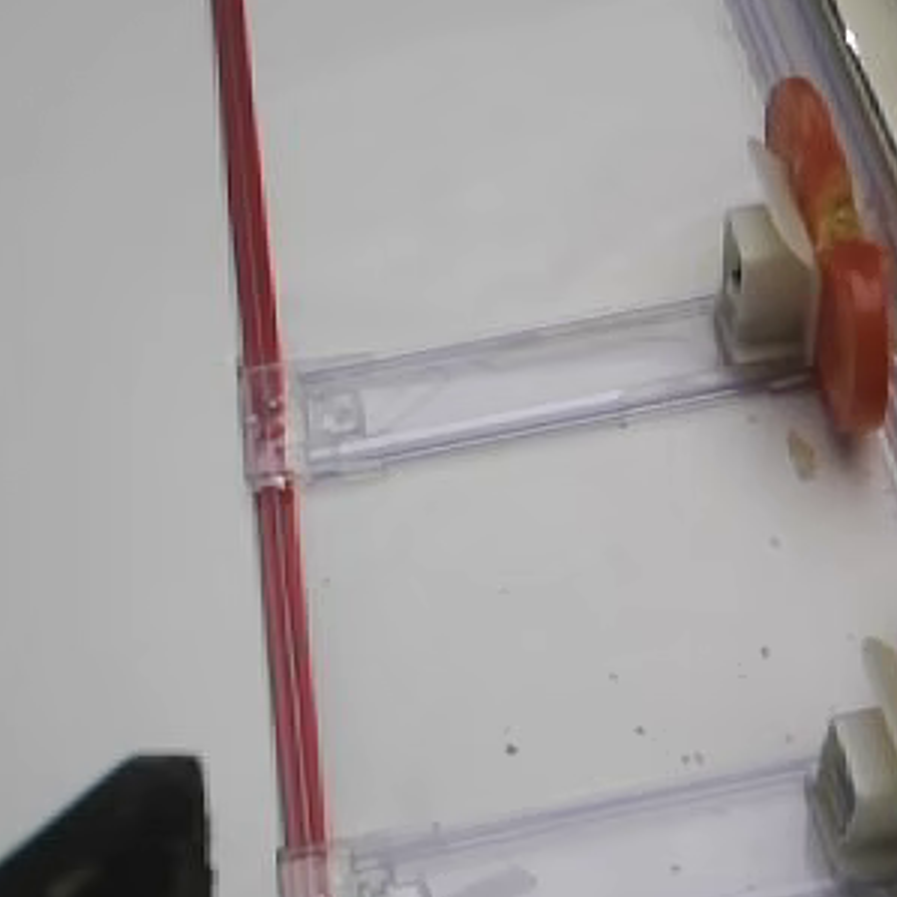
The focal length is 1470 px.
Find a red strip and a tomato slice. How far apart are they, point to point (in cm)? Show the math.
Red strip: at (289, 649), depth ≈ 36.5 cm
Tomato slice: at (850, 310), depth ≈ 34.0 cm
Difference across the image ≈ 15.7 cm
Depth difference = 36.5 - 34.0 = 2.5 cm
Distance = √(difference across the image² + depth difference²) = √(15.7² + 2.5²) = 15.9 cm
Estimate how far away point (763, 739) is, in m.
0.34
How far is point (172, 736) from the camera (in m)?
0.35
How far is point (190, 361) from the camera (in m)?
0.41
